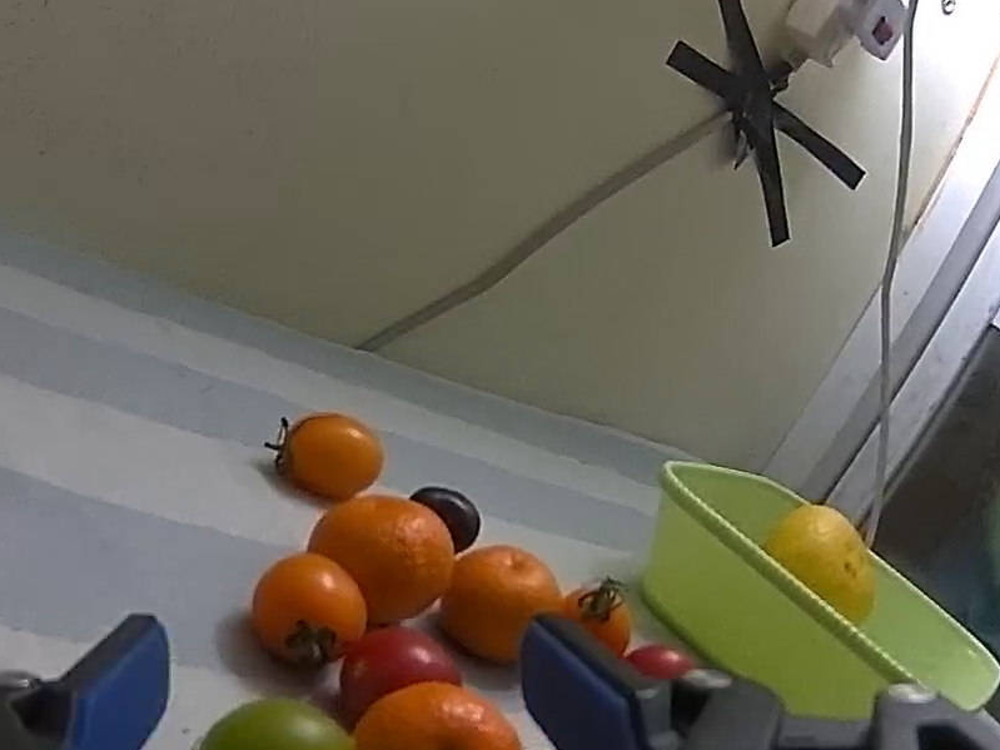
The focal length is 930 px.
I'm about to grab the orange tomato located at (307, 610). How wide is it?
approximately 2.8cm
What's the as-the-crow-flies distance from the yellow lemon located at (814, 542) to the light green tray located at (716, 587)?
approximately 8.3cm
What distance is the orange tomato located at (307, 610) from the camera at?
approximately 22.4cm
